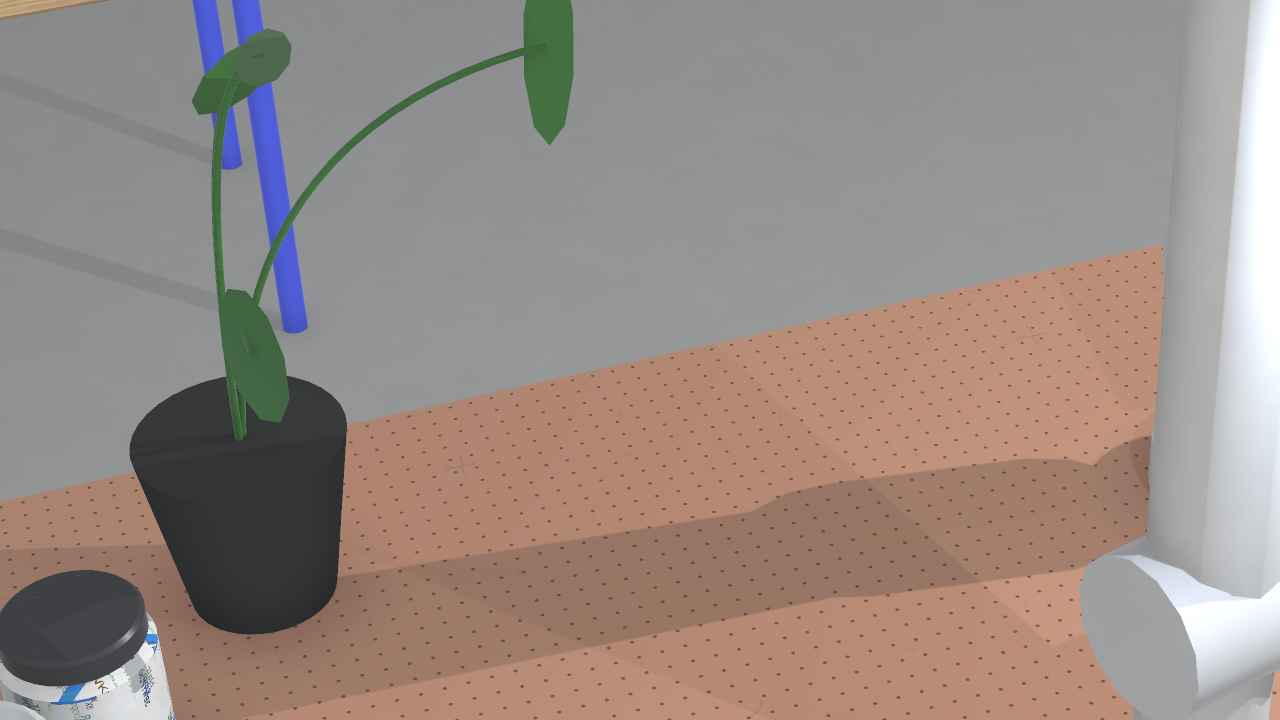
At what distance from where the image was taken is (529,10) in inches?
49.85

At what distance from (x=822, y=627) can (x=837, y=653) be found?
0.070 feet

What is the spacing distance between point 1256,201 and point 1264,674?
235 millimetres

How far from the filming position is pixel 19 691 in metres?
1.181

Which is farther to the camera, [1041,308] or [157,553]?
[1041,308]

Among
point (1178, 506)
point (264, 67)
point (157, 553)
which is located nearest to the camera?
point (1178, 506)

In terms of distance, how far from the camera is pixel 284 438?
1300 millimetres

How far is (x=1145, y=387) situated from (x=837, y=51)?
1823 millimetres

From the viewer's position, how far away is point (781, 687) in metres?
1.275

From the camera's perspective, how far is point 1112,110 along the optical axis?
121.56 inches

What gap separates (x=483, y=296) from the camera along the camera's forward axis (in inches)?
110.93

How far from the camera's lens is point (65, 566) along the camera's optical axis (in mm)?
1383

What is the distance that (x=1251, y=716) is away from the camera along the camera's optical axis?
1.101 m

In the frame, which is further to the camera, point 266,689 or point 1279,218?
point 266,689

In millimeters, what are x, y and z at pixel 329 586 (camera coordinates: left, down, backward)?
(164, 119, -1341)

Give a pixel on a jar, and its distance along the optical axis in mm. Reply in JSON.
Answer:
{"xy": [83, 650], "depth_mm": 1173}

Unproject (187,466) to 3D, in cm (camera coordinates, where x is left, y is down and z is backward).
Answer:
(22.8, 5.4, -128.4)

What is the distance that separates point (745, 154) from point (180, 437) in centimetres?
179.9
